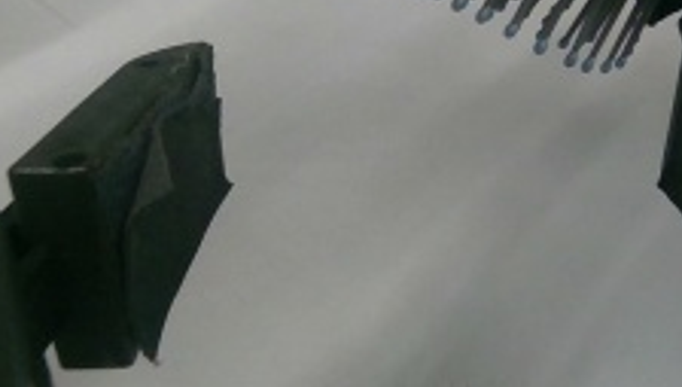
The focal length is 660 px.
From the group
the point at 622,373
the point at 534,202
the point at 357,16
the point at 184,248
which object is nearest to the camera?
the point at 184,248

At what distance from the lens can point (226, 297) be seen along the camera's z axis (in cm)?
18.0

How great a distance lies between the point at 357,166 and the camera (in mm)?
210

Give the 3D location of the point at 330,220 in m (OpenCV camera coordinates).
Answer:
(-0.003, 0.008, 0.197)

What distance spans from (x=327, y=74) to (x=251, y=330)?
9.7 centimetres

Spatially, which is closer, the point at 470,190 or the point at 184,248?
the point at 184,248

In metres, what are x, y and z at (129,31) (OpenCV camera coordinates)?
(-0.073, -0.057, 0.234)

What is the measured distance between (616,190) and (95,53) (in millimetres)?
181

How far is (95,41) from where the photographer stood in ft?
0.755

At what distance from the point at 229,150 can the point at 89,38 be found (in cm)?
6.8

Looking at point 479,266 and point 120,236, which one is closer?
point 120,236

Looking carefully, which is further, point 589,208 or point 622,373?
point 589,208

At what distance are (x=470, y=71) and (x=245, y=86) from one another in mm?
83

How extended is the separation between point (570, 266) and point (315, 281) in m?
0.077

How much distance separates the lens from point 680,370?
0.180 m

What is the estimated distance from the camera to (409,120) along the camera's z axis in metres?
0.224

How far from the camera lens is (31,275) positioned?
0.076 m

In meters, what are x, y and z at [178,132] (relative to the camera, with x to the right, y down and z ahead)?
(-0.023, -0.009, 0.096)

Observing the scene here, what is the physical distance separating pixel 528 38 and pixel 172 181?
0.201 meters

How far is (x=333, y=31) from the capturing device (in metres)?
0.247

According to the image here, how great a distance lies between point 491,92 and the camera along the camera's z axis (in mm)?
237

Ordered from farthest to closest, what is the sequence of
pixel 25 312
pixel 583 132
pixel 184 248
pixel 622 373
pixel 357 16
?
1. pixel 357 16
2. pixel 583 132
3. pixel 622 373
4. pixel 184 248
5. pixel 25 312

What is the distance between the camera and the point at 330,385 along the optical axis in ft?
0.555
